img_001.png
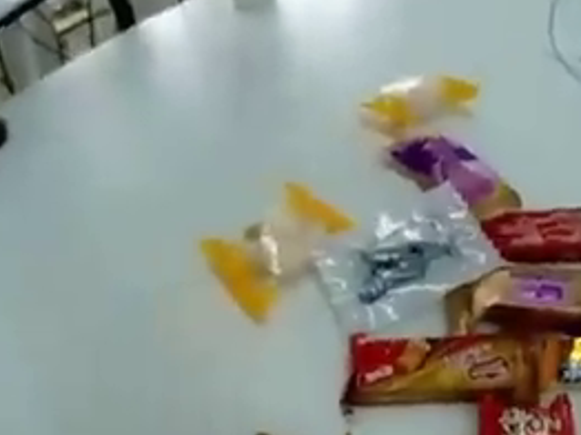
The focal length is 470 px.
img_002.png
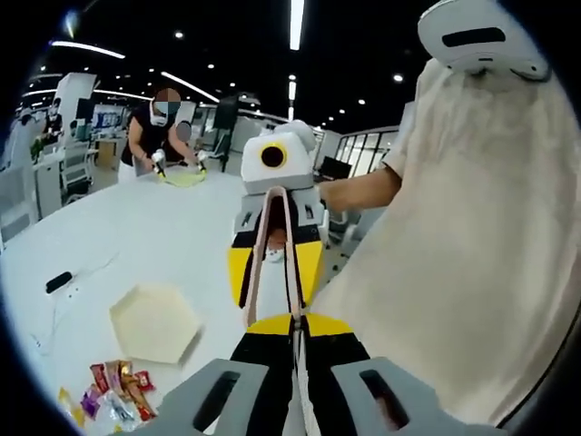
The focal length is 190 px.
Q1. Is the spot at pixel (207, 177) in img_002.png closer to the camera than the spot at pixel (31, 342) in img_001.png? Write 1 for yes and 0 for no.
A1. 0

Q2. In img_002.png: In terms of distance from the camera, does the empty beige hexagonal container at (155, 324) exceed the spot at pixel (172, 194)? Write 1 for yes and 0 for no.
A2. 0

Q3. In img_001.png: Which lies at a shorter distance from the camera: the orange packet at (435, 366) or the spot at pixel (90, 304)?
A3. the orange packet at (435, 366)

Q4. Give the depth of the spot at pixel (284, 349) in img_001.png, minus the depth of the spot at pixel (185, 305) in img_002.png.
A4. -14.3 cm

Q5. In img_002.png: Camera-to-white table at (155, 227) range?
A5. approximately 60.9 cm

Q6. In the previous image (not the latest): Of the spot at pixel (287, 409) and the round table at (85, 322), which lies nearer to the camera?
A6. the spot at pixel (287, 409)

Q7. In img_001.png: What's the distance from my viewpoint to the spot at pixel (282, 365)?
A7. approximately 20.5 cm

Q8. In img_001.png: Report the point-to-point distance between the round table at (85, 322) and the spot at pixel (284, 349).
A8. approximately 12.0 cm

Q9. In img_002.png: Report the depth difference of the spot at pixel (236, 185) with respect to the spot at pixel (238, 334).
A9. approximately 107.4 cm

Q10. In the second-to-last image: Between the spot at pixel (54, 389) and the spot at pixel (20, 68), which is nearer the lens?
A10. the spot at pixel (54, 389)

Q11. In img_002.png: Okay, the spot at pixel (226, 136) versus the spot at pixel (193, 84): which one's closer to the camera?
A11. the spot at pixel (226, 136)

